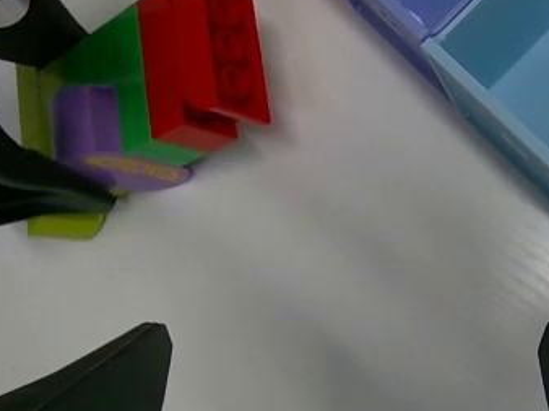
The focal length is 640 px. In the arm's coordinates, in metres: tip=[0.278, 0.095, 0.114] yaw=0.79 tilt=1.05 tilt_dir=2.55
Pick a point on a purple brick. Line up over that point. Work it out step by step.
Purple brick: pixel (86, 121)
Spot straight below the gripper: (446, 347)
Offset right in the picture ≈ -0.138 m
Offset up in the picture ≈ 0.094 m
Picture right, in the arm's axes = (cos(yaw), sin(yaw)) = (cos(0.79), sin(0.79)) = (0.704, 0.710)
Picture up, in the arm's axes = (-sin(yaw), cos(yaw)) = (-0.710, 0.704)
Move = offset right × picture right + offset up × picture up = -0.138 × (0.704, 0.710) + 0.094 × (-0.710, 0.704) = (-0.164, -0.032) m
Goal = tip + move = (0.278, 0.095) + (-0.164, -0.032) = (0.114, 0.063) m
Distance to move = √((-0.164)² + (-0.032)²) = 0.167 m
Lined up already (within 0.02 m)? 0.167 ≥ 0.02, so no
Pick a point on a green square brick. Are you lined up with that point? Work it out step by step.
Green square brick: pixel (109, 56)
Spot straight below the gripper: (446, 347)
Offset right in the picture ≈ -0.135 m
Offset up in the picture ≈ 0.126 m
Picture right, in the arm's axes = (cos(yaw), sin(yaw)) = (cos(0.79), sin(0.79)) = (0.704, 0.710)
Picture up, in the arm's axes = (-sin(yaw), cos(yaw)) = (-0.710, 0.704)
Move = offset right × picture right + offset up × picture up = -0.135 × (0.704, 0.710) + 0.126 × (-0.710, 0.704) = (-0.184, -0.007) m
Goal = tip + move = (0.278, 0.095) + (-0.184, -0.007) = (0.094, 0.088) m
Distance to move = √((-0.184)² + (-0.007)²) = 0.184 m
Lined up (within 0.02 m)? 0.184 ≥ 0.02, so no
